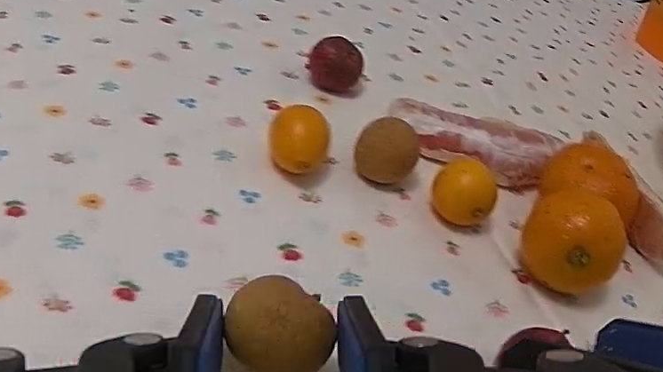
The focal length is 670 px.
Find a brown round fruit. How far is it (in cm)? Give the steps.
Pixel: (279, 326)
Edge pixels: (231, 299), (326, 362)
Size in the image = √((326 - 231)² + (362 - 299)²) = 114 px
Real size ≈ 2.7 cm
Distance from the camera = focal length × real size / size in the image = 670 × 2.7 / 114 = 15.9 cm
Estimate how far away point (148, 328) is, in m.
0.17
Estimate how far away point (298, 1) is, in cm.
38.0
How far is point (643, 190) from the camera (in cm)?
25.1
